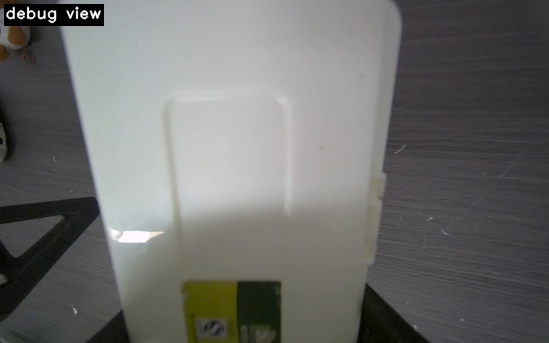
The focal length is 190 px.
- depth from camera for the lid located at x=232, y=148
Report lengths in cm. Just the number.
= 5.2
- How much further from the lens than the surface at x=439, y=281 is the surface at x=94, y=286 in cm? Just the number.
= 12.0
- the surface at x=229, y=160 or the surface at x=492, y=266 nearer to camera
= surface at x=229, y=160
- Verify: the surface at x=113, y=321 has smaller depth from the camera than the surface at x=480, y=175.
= yes
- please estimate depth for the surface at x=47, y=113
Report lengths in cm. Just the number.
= 35.2
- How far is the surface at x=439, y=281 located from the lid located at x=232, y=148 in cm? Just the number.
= 25.5
